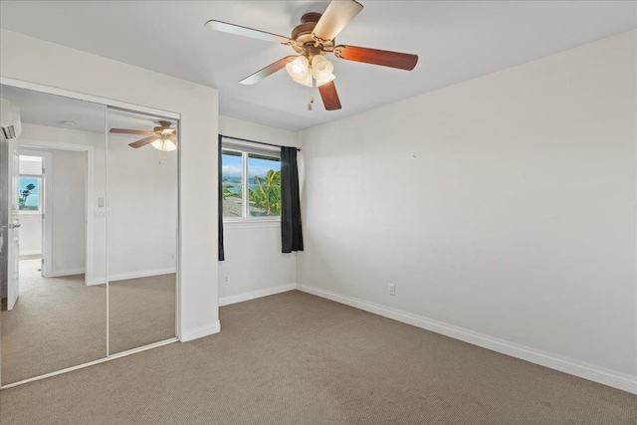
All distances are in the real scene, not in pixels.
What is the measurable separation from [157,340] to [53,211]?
1.40 metres

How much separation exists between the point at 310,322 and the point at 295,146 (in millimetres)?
2598

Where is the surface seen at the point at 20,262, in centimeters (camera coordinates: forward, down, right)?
(236, 37, -221)

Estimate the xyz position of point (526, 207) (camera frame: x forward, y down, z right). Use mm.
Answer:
(2646, -41, 1721)

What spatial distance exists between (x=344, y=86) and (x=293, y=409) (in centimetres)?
272

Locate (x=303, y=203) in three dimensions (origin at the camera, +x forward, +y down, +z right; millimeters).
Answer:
(4785, -134, -231)

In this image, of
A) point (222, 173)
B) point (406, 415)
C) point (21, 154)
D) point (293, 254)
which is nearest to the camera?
point (406, 415)

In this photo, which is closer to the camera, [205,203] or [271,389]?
[271,389]

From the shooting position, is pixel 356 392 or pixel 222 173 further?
pixel 222 173

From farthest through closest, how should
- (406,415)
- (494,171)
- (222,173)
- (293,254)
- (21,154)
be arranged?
(293,254)
(222,173)
(494,171)
(21,154)
(406,415)

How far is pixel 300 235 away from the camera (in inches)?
187

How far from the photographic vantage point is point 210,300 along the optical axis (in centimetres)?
317

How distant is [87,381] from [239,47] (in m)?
2.68

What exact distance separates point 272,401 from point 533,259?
2292 mm

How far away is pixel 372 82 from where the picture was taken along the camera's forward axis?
3.00 metres

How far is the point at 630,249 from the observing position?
2.19m

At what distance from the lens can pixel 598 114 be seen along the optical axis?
231cm

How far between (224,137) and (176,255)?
1.76 metres

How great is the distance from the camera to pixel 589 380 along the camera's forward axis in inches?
91.7

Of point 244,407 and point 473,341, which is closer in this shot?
point 244,407

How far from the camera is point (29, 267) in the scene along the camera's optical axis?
2.41m

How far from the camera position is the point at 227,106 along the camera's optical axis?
375 centimetres

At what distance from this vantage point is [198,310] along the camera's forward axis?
122 inches
